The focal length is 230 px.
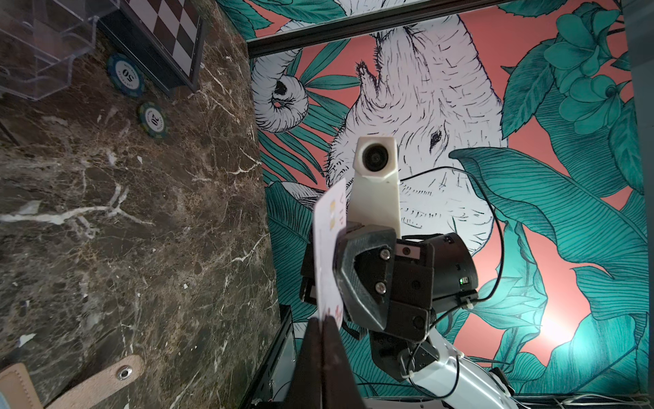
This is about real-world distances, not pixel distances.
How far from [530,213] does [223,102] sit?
31.00 inches

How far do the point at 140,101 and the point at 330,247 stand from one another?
29.6 centimetres

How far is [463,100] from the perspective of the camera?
2.015 feet

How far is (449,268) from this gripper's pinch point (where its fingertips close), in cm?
18.4

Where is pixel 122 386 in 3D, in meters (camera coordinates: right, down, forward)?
(-0.168, 0.150, 0.195)

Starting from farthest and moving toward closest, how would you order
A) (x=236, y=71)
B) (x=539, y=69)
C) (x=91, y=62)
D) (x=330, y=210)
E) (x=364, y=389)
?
(x=364, y=389) > (x=539, y=69) > (x=236, y=71) > (x=91, y=62) > (x=330, y=210)

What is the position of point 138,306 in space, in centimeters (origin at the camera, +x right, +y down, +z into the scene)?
(-18.7, 10.5, 23.6)

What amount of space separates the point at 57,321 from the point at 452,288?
13.01 inches

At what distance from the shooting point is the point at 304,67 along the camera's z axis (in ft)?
2.195

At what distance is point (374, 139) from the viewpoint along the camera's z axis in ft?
0.615

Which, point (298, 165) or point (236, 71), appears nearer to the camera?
point (236, 71)

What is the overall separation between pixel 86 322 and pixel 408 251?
27.1 cm

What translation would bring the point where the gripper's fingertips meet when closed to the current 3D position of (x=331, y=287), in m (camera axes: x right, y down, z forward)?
(0.006, -0.011, 0.014)

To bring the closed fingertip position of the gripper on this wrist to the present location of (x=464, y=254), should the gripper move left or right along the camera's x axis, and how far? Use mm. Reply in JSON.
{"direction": "right", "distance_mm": 145}

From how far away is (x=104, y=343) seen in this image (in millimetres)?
203

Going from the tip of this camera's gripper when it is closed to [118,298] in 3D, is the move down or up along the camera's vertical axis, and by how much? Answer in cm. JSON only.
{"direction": "down", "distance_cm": 3.9}

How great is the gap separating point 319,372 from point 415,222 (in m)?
0.637

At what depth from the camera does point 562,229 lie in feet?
1.944

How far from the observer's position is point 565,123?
0.582 m

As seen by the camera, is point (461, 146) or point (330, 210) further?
point (461, 146)

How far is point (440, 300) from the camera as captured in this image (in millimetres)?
228

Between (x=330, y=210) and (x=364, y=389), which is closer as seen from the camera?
(x=330, y=210)

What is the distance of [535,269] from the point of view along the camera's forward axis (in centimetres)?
60.7

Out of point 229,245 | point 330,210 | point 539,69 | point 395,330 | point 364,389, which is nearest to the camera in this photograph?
point 330,210

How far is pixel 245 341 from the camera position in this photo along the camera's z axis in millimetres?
434

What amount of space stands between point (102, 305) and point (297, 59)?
67.3cm

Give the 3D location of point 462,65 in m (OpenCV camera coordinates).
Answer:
(0.381, -0.330, 0.612)
